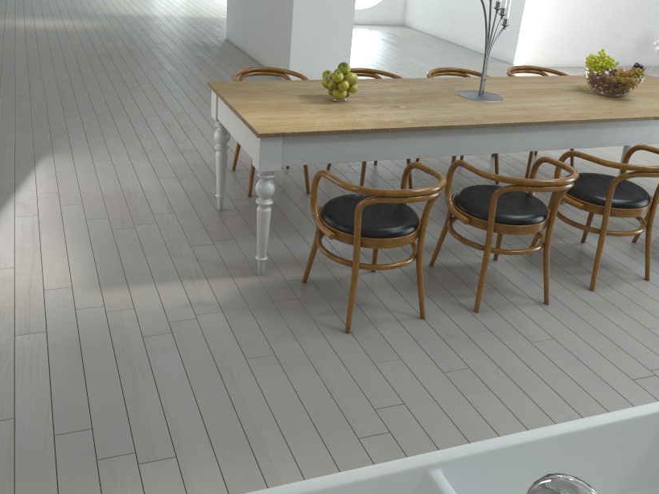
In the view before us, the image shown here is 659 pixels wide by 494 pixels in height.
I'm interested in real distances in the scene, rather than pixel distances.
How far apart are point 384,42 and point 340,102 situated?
694 cm

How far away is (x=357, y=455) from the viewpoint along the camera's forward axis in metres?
2.60

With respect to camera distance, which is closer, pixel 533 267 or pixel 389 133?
pixel 389 133

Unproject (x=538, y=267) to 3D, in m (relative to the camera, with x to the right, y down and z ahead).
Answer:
(1.18, 0.11, 4.09)

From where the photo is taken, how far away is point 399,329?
337cm

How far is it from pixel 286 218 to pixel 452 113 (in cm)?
121

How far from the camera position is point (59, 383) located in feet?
9.19

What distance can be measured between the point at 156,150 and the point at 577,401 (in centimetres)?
356

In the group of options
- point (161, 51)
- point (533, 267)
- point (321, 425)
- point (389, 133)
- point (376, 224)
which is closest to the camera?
point (321, 425)

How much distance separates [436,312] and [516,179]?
0.77 m

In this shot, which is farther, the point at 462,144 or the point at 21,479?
the point at 462,144

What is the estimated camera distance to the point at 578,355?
3317 millimetres

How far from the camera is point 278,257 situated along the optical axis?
392 centimetres

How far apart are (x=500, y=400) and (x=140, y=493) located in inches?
57.3

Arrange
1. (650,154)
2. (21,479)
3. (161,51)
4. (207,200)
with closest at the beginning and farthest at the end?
1. (21,479)
2. (207,200)
3. (650,154)
4. (161,51)

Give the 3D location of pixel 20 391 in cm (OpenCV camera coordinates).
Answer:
(-119, 56, 273)

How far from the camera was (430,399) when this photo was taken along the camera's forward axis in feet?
9.61

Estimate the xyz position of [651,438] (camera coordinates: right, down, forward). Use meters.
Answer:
(0.57, 0.34, 1.31)

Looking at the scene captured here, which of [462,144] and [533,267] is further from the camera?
[533,267]

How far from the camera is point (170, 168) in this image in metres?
5.02

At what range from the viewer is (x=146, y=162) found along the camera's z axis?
5081 mm

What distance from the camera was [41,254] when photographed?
372 cm

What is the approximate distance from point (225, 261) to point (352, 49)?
6.60m
